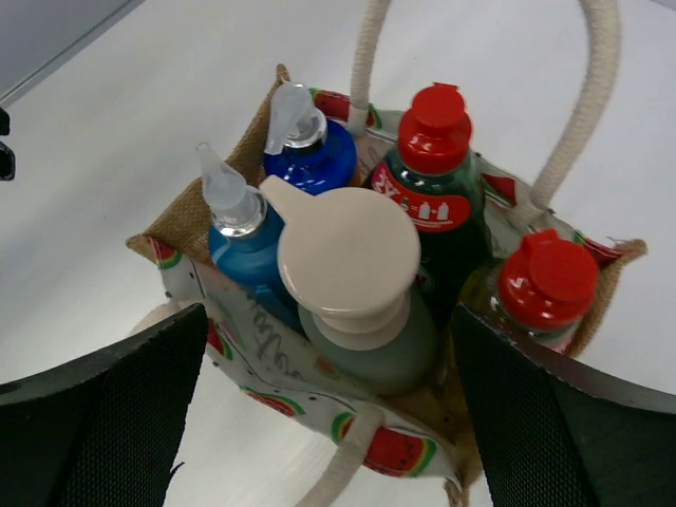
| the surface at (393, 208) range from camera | 14.3 cm. |
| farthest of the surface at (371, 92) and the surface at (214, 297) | The surface at (371, 92). |
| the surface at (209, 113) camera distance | 43.5 cm. |
